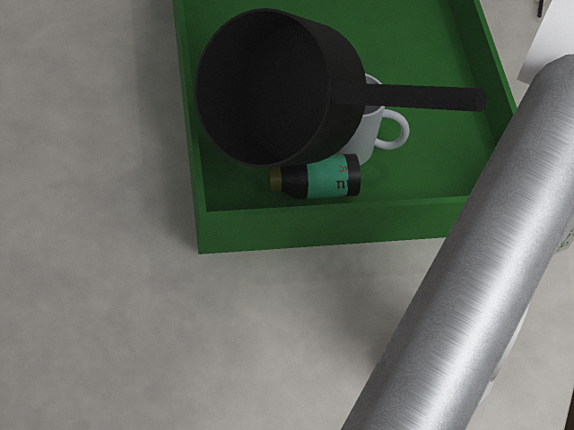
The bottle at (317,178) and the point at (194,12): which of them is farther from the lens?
point at (194,12)

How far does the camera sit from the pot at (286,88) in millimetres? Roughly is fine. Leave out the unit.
1108

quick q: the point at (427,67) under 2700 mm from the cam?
Yes

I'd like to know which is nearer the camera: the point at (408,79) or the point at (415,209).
point at (415,209)

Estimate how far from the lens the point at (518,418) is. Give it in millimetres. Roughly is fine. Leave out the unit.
1017

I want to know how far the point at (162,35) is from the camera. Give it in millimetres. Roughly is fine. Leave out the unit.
1277

